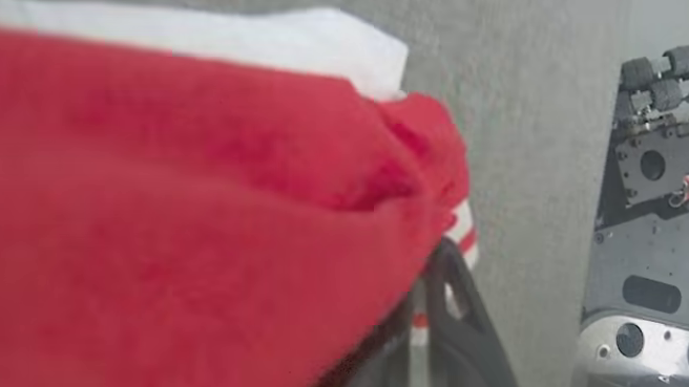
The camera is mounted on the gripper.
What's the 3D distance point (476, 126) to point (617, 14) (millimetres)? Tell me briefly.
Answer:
About 63 millimetres apart.
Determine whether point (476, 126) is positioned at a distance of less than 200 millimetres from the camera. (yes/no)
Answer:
Yes
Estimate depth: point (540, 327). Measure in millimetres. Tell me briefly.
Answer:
Point (540, 327) sits about 141 millimetres away.
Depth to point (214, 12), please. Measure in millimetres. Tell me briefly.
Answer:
Looks like 119 millimetres.
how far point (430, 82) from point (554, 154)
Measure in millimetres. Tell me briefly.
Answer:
Around 44 millimetres.
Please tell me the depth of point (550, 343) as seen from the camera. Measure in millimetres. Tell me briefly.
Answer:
It's 142 millimetres away.
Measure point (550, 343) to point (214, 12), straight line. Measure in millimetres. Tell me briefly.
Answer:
That's roughly 123 millimetres.
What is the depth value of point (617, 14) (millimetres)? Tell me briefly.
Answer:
It's about 149 millimetres away.
